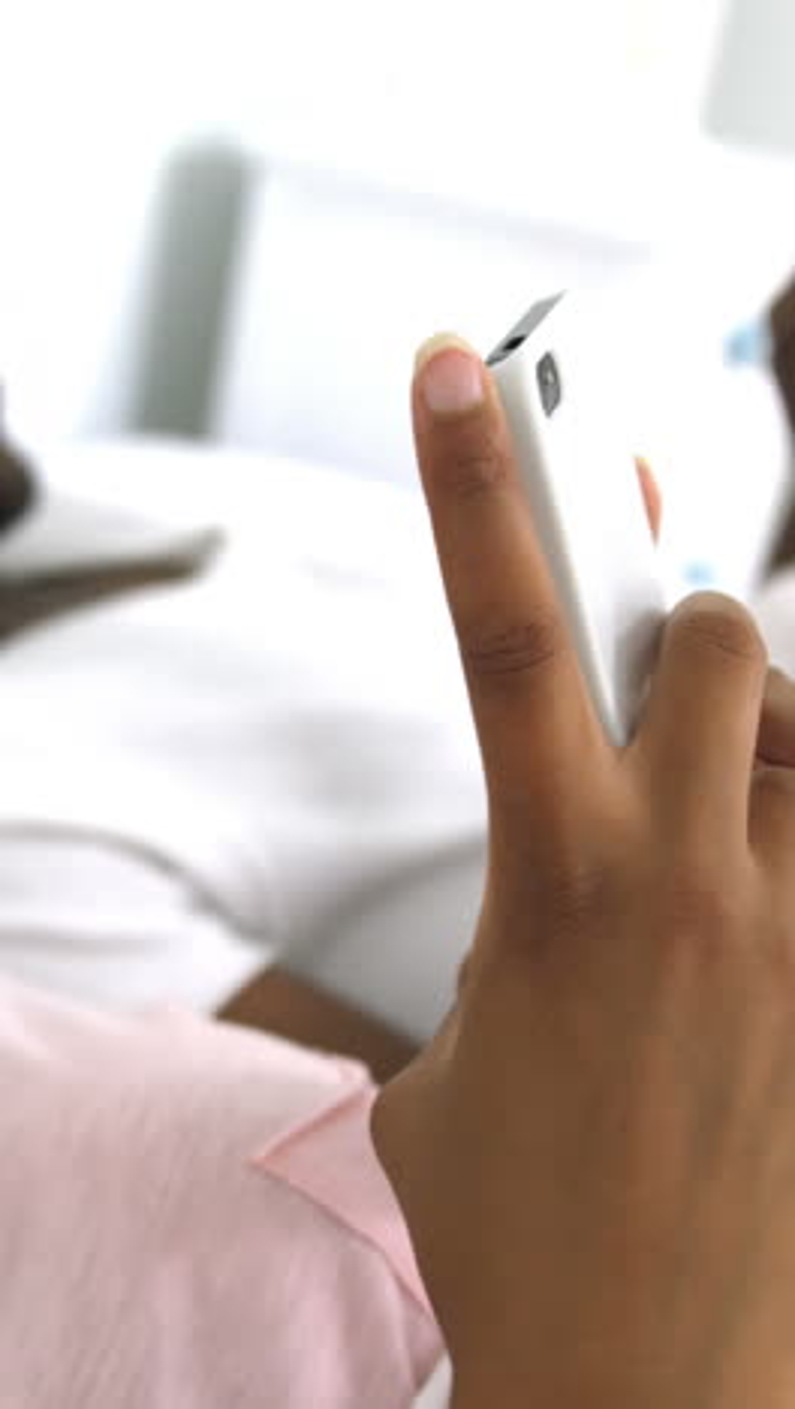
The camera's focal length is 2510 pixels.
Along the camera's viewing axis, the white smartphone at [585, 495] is 43.6 centimetres out.
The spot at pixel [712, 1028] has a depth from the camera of 41.3 centimetres.
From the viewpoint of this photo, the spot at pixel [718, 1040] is 41.4 centimetres away.
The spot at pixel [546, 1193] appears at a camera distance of 41.1 centimetres.
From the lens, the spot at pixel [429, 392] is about 39.6 centimetres away.
